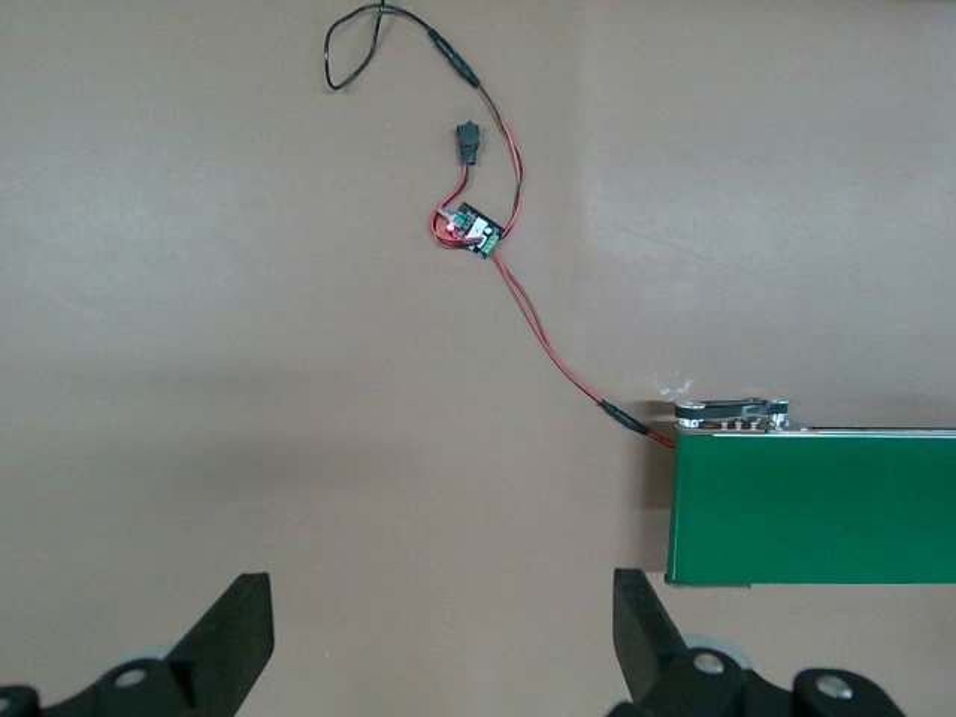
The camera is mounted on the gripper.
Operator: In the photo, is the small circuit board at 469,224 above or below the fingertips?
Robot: above
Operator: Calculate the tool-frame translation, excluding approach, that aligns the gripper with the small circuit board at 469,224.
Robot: 0.003 metres left, 0.163 metres up
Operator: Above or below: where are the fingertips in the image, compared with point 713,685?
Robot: above
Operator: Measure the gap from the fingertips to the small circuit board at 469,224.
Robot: 0.447 metres
